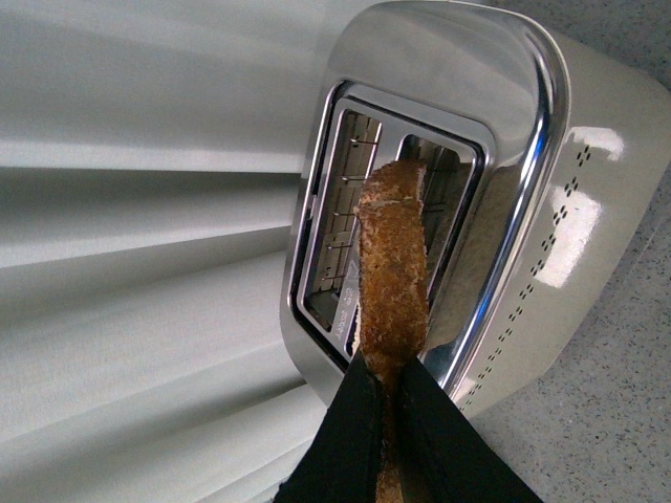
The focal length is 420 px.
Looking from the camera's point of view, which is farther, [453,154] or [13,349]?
[13,349]

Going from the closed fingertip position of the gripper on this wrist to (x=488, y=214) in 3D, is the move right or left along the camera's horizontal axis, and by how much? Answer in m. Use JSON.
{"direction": "right", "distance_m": 0.056}

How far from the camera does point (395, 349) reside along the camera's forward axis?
0.085m

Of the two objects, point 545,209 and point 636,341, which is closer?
point 545,209

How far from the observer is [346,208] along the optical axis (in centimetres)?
26.5

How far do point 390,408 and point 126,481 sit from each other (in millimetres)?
418

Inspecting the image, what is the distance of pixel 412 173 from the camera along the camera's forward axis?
0.327ft

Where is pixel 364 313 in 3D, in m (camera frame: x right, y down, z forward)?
(0.006, 0.012, 0.087)

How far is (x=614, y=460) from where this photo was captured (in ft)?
1.047

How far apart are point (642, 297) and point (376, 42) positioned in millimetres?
251

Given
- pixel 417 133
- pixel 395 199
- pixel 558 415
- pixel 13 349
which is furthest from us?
pixel 558 415

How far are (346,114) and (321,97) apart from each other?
25mm

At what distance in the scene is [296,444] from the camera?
1.673 ft

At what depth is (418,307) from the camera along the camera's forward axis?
8.6 centimetres

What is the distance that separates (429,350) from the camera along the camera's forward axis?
0.680 ft

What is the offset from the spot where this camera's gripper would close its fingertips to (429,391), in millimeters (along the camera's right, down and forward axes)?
(10, 3, -22)

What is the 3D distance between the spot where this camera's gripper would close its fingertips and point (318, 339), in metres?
0.195

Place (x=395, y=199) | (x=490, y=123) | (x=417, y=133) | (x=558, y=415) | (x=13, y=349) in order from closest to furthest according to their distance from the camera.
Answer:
(x=395, y=199) < (x=490, y=123) < (x=417, y=133) < (x=13, y=349) < (x=558, y=415)

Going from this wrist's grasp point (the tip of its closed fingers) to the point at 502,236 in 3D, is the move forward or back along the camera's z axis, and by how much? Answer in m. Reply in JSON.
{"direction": "forward", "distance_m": 0.071}

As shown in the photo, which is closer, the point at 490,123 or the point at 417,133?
the point at 490,123

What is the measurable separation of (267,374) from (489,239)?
373 mm

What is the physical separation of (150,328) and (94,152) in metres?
0.137

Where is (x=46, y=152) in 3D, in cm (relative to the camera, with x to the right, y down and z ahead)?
(-16.7, -6.0, 23.9)

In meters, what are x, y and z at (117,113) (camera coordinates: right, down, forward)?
(-0.141, -0.093, 0.268)

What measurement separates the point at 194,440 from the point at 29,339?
0.700ft

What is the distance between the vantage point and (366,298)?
8.7 centimetres

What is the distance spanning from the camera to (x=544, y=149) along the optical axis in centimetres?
15.8
